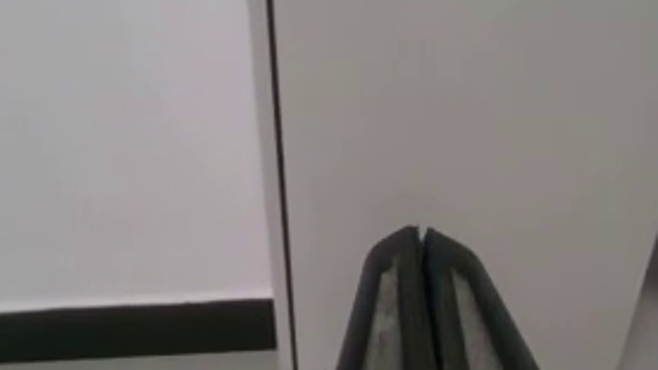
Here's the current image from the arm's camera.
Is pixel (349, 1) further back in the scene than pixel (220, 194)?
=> No
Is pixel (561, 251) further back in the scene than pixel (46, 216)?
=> No
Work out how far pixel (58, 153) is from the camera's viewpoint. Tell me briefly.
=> Pixel (58, 153) sits 72 cm from the camera.
